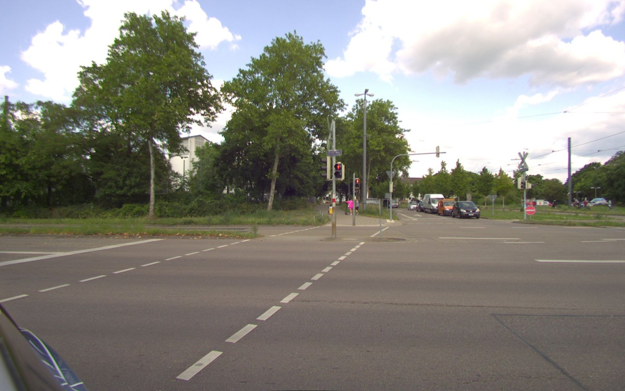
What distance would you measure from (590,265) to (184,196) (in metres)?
30.2

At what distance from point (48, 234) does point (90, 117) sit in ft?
49.2

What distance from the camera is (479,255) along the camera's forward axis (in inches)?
331

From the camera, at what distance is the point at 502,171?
165 feet

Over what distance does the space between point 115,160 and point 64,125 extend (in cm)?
403

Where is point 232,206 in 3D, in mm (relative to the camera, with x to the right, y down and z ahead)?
(-6646, 1031, 28792)

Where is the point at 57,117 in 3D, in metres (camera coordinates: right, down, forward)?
(-18.25, -5.46, 23.73)

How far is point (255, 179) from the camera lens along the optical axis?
32602mm

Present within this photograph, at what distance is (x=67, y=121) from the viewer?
79.3ft

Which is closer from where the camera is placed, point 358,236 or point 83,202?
point 358,236

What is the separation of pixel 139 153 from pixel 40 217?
29.9 ft

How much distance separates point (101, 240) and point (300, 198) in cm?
2854

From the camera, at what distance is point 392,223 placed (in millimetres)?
23950

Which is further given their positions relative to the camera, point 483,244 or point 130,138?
point 130,138

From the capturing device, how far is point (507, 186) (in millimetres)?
49355

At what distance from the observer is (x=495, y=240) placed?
1150 cm

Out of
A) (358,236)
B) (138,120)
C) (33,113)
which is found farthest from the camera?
(33,113)

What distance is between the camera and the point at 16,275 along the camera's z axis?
21.3 ft

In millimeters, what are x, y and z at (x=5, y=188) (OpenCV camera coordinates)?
(-23123, -460, 24846)

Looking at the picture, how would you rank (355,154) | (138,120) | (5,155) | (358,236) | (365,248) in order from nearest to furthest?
1. (365,248)
2. (358,236)
3. (138,120)
4. (5,155)
5. (355,154)

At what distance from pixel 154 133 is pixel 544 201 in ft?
144

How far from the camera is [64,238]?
41.6ft

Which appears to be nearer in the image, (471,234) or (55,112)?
(471,234)
